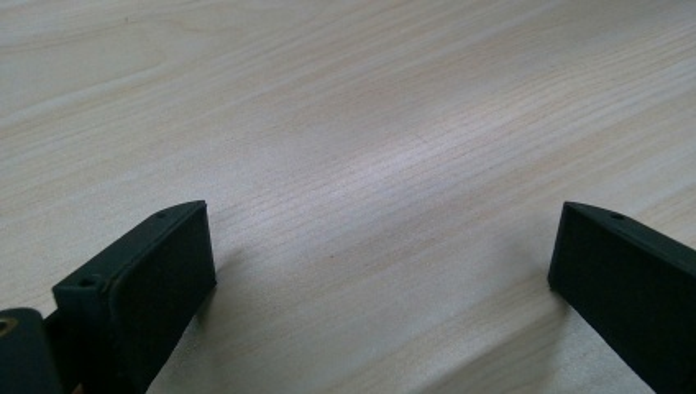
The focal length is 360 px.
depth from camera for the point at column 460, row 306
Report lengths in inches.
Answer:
about 3.8 inches
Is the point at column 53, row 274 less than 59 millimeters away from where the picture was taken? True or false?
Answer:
false
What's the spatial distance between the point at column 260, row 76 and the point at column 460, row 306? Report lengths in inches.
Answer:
about 4.1 inches
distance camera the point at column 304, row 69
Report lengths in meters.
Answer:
about 0.135 meters
